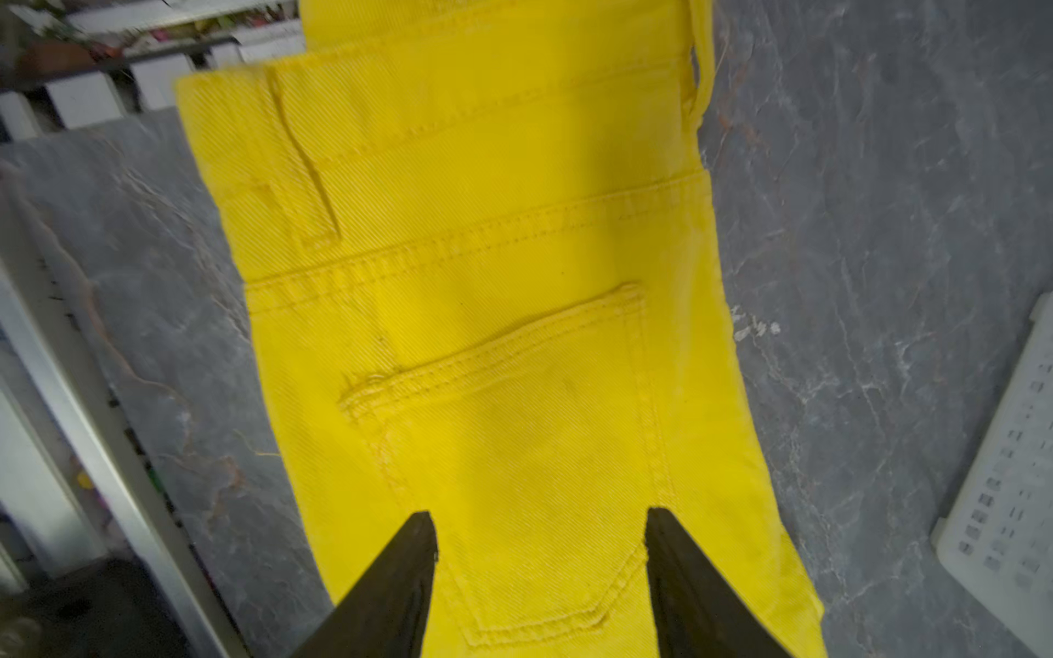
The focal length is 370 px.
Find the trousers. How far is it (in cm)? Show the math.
Location: (484, 284)
Edges: (261, 384), (724, 299)
Size in the image = sqrt((724 - 261)^2 + (384 - 299)^2) = 471 px
Physical size ≈ 19.8 cm
Depth = focal length * physical size / size in the image = 370 * 19.8 / 471 = 15.6 cm
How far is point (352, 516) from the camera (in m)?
0.150
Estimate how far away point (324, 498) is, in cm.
14.5
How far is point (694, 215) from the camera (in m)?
0.162
